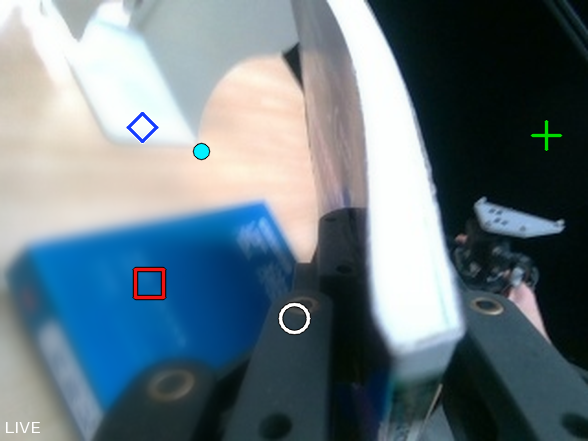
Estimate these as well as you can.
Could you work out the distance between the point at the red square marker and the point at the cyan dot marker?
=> approximately 18.6 centimeters
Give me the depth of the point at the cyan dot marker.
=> approximately 37.4 centimeters
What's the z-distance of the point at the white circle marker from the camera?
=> approximately 7.1 centimeters
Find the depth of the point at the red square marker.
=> approximately 21.5 centimeters
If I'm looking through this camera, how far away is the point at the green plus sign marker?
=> approximately 102.2 centimeters
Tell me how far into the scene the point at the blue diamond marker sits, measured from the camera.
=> approximately 33.2 centimeters
